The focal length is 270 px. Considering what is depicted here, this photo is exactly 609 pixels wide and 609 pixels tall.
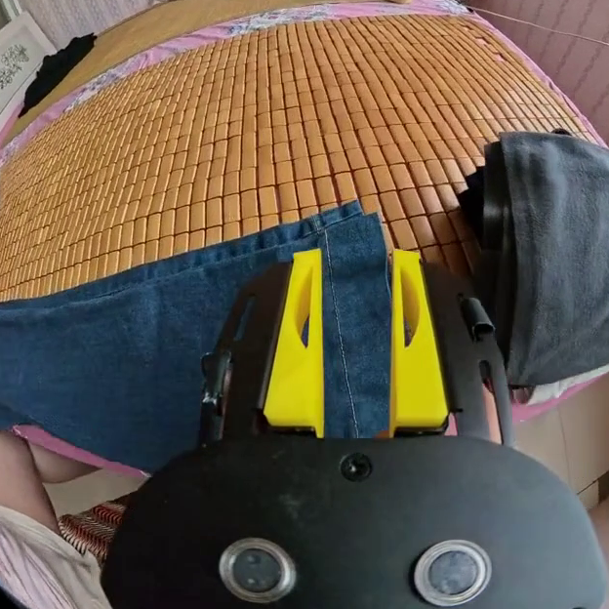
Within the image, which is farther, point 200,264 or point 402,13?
point 402,13

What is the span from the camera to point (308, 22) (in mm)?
447

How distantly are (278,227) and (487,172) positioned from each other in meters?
0.221

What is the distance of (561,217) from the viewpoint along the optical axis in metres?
0.142

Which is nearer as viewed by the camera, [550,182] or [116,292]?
[550,182]

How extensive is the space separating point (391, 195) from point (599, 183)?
0.222 meters

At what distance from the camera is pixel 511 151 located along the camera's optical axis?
0.550 ft

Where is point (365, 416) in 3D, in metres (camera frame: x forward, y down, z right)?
(0.227, 0.098, 0.049)

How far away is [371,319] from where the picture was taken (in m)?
0.246

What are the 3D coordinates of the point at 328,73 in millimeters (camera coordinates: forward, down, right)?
(367, -396, 25)

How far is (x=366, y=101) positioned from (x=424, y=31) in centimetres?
35.8

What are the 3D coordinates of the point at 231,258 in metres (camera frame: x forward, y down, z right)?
(0.293, -0.048, -0.080)

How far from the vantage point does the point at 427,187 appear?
0.918 ft

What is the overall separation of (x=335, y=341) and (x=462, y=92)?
45.1 cm

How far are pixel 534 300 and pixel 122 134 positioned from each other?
0.696 metres

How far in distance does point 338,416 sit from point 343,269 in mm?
135

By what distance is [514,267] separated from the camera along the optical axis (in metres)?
0.165

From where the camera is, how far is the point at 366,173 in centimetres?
29.9

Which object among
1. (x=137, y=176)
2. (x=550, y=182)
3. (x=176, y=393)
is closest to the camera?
(x=550, y=182)

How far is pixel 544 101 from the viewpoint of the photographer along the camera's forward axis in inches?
11.23

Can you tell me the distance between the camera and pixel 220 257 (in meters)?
0.298

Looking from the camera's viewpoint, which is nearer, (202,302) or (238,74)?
(202,302)

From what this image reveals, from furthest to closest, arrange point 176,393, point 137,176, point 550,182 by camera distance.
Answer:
point 137,176 > point 176,393 > point 550,182
